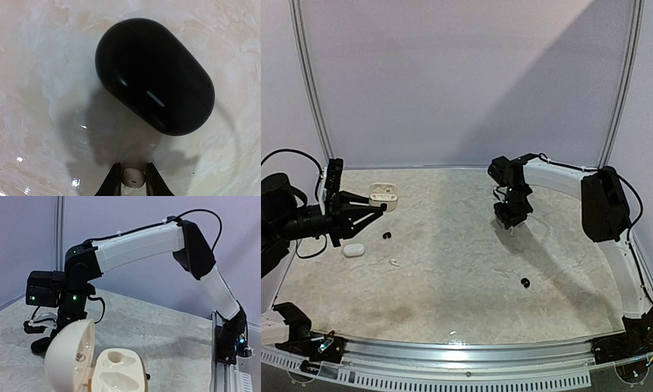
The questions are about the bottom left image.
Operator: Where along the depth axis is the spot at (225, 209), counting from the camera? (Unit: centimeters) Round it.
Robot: 69
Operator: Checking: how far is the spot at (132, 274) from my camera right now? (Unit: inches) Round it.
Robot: 36
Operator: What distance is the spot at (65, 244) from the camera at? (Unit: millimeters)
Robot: 971
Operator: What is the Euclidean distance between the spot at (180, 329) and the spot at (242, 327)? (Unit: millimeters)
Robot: 215
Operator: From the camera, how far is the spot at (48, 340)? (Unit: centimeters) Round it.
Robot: 54
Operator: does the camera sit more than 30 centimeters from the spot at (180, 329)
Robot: Yep.
